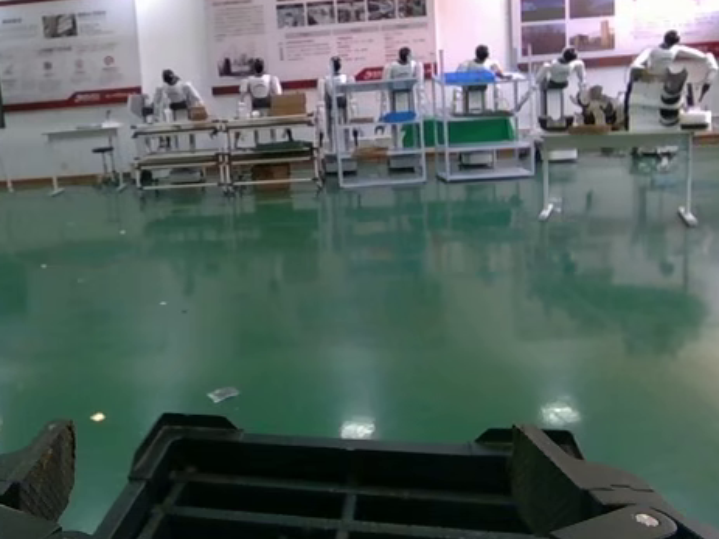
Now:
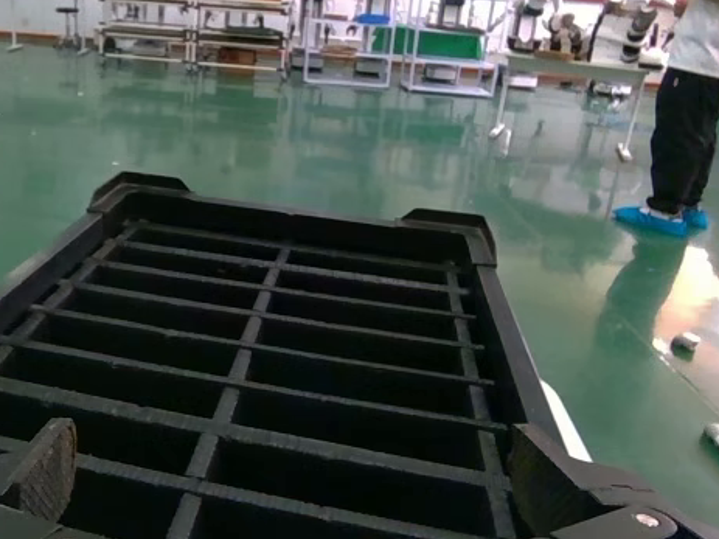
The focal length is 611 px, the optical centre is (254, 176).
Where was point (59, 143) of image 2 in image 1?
[106, 288]
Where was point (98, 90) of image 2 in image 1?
[140, 223]
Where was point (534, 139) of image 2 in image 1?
[587, 212]
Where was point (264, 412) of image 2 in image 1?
out of view
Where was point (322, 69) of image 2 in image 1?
[356, 171]
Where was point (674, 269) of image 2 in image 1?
out of view
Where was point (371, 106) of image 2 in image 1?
[412, 202]
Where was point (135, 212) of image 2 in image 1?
[182, 459]
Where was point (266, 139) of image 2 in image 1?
[311, 254]
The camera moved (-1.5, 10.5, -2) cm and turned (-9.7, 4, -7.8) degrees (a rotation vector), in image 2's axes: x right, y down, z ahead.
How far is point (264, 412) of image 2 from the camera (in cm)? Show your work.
Same point in image 1: out of view, so can't triangulate
Depth ≈ 34.1 cm
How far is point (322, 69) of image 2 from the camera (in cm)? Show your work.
Same point in image 1: (356, 171)
Lens distortion: small
Corrected for the turn = (356, 171) rotated by (9.7, -4, 7.8) degrees = (321, 78)
Disparity in y = 78 - 69 = 9 px, too small to triangulate
Depth ≈ 648.2 cm
